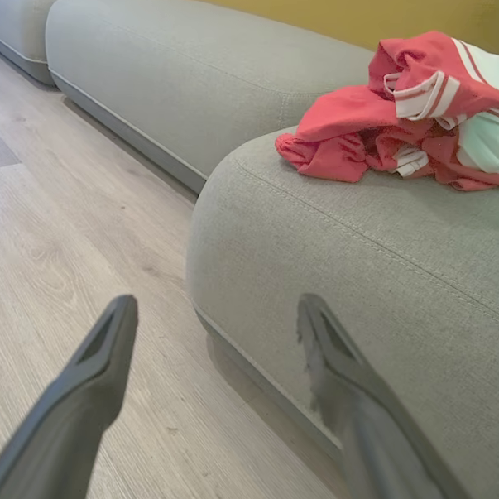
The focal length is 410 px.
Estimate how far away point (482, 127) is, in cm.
37.4
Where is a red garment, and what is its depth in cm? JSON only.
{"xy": [350, 139], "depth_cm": 40.8}
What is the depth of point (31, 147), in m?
1.192
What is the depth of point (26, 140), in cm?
123.5
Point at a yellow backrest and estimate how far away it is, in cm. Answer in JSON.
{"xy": [365, 7], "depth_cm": 109.5}
